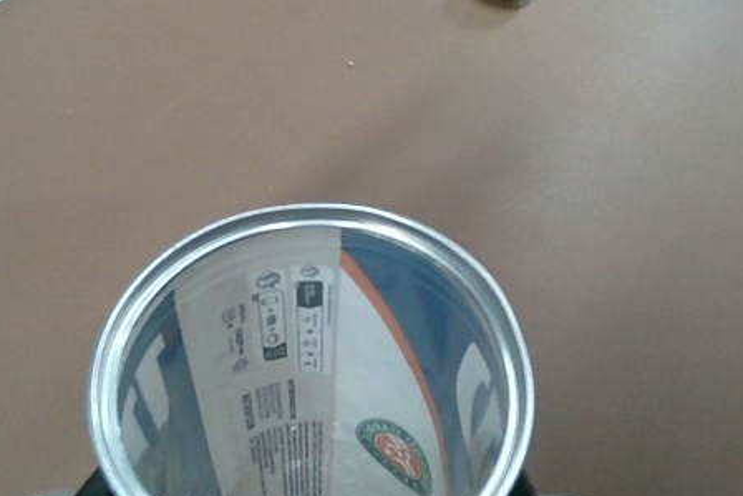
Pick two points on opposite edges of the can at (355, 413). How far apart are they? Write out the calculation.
True size: about 7.9 cm
Opposite edges: (88, 413), (533, 413)
Size in pixels = 533 - 88 = 445 px
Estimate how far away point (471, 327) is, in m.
0.134
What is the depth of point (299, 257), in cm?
14.2
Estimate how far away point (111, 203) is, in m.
0.399
